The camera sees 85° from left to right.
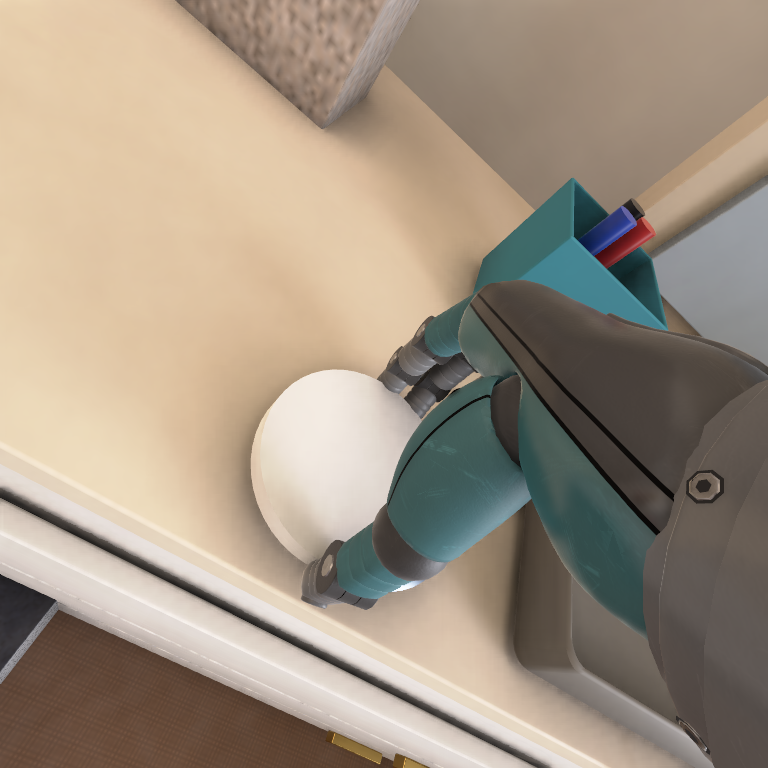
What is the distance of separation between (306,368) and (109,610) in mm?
304

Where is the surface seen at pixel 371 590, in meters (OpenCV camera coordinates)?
(-0.004, 0.060, 0.122)

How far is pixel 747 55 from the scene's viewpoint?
0.61 m

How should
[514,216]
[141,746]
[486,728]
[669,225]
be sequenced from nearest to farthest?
[486,728]
[669,225]
[514,216]
[141,746]

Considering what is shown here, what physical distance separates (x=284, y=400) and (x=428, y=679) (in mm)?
146

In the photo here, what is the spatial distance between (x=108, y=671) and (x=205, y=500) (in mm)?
782

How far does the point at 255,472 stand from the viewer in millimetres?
157

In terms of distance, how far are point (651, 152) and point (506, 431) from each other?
2.899 feet

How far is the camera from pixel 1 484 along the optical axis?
0.752ft

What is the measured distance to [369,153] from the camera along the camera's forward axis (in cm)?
36.4

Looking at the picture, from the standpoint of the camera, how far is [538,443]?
7.2 centimetres

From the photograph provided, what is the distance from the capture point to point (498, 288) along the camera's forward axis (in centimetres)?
12.2

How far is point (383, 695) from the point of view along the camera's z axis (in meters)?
0.29

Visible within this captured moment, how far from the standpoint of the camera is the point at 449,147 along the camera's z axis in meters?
0.47

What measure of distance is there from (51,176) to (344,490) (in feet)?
0.65

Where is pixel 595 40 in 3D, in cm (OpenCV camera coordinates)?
(33.0, -53.5, 65.4)

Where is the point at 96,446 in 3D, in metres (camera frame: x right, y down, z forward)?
(-0.107, 0.023, 0.156)

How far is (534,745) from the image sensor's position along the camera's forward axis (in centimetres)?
29.5

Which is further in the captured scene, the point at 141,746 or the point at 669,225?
the point at 141,746

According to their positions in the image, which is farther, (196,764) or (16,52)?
(196,764)

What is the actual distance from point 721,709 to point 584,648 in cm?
24.1

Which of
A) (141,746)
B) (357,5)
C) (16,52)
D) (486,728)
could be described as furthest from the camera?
(141,746)
